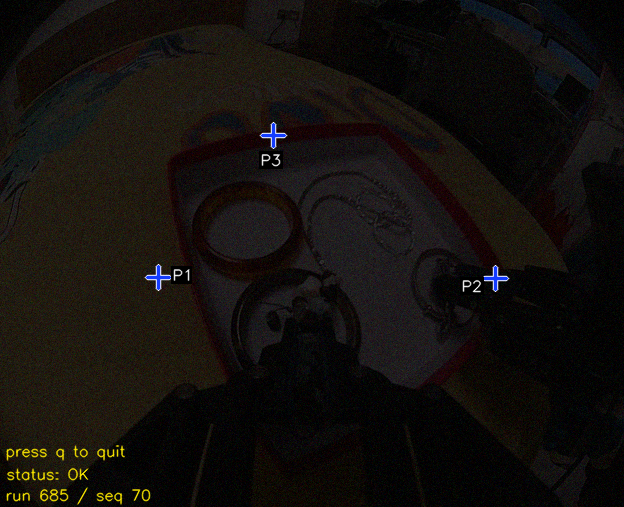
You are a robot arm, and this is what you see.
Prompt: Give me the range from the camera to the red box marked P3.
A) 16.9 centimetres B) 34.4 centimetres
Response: A

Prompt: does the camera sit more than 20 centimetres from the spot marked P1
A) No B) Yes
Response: A

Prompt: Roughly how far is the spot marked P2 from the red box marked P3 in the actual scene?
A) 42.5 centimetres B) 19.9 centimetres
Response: B

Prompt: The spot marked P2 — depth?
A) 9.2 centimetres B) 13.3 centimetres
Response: B

